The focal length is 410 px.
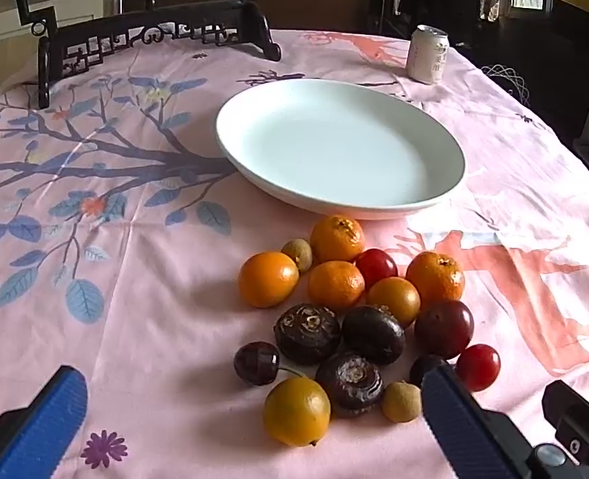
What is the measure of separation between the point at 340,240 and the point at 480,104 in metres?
0.446

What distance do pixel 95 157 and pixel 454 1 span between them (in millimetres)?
1273

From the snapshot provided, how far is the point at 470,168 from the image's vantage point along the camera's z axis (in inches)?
17.36

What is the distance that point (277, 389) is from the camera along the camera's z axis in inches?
8.10

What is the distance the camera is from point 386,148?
0.440 metres

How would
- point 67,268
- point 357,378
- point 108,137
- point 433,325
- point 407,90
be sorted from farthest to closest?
1. point 407,90
2. point 108,137
3. point 67,268
4. point 433,325
5. point 357,378

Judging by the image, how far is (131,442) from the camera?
0.640 ft

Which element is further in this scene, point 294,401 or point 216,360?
point 216,360

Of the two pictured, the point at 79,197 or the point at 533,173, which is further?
the point at 533,173

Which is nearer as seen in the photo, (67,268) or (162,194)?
(67,268)

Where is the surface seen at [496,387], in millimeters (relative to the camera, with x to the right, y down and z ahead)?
(142, 99, 246)

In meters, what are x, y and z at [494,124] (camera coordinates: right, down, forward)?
(0.296, -0.168, 0.535)

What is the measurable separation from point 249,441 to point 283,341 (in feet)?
0.214

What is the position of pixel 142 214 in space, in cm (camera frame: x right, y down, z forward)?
(-12.9, -2.2, 33.4)

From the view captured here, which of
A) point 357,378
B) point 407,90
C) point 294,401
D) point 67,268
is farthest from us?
point 407,90

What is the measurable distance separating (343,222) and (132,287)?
0.525 feet

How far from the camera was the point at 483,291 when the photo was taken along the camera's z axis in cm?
30.9

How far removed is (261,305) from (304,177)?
15.7 cm

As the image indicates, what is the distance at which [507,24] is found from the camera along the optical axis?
1.171 meters

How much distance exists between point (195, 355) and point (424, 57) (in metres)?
0.582

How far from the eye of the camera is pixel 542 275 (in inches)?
12.76

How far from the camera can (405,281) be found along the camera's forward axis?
0.272 metres

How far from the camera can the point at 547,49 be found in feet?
3.962
